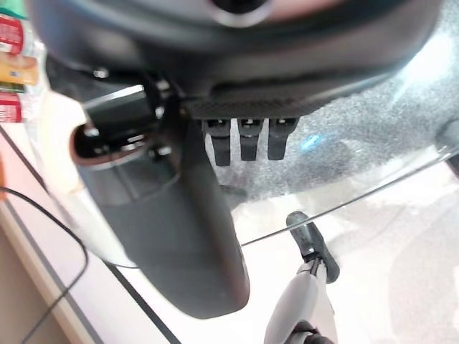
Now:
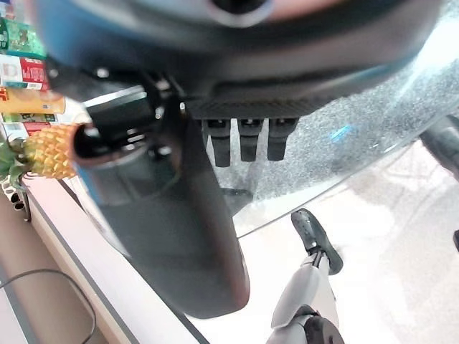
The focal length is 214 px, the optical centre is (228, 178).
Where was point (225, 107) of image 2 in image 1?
on the gripper
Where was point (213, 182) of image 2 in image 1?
on the gripper
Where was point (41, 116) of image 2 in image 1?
[8, 85]
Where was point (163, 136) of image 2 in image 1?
on the gripper
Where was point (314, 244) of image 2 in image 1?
[311, 250]
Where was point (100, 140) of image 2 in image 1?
on the gripper
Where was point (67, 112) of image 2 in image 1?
[40, 83]
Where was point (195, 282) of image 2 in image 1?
on the gripper
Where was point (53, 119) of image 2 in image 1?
[22, 90]
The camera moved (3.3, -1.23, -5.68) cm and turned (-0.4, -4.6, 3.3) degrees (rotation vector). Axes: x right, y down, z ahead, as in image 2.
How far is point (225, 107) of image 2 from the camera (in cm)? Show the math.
Same point in image 1: it moves with the camera, so can't triangulate
Estimated depth ~ 6.3 cm
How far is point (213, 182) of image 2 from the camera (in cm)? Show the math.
Same point in image 1: it moves with the camera, so can't triangulate
Estimated depth ~ 6.7 cm
